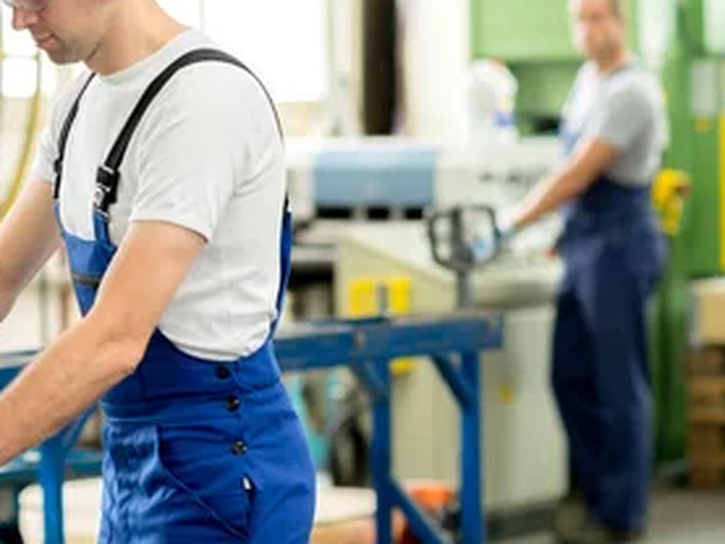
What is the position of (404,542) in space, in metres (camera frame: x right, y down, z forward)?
(0.11, 0.75, 6.63)

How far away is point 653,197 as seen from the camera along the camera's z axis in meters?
8.41

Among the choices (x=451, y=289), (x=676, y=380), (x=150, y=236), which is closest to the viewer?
(x=150, y=236)

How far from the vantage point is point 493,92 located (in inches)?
337

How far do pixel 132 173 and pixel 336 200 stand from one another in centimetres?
522

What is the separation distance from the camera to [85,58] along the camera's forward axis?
115 inches

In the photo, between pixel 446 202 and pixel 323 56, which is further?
pixel 323 56

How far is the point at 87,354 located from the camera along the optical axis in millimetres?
2741

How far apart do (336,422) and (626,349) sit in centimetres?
96

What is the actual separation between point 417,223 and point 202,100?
5118mm

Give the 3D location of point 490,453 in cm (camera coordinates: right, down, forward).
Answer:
(41, 59, 777)

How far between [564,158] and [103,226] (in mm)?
5090

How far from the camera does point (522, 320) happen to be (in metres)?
7.96

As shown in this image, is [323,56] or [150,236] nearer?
[150,236]

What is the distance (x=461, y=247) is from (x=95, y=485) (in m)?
1.21

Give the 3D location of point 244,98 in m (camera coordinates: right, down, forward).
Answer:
(-0.14, -0.21, 2.91)

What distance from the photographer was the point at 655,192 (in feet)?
28.2

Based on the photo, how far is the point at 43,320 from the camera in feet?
29.7

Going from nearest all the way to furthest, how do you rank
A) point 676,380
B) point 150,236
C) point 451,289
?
point 150,236 → point 451,289 → point 676,380

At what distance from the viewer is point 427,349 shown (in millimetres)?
5898

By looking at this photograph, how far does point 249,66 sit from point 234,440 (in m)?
0.47

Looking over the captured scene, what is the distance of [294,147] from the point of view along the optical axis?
27.1ft

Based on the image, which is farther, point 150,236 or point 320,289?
point 320,289
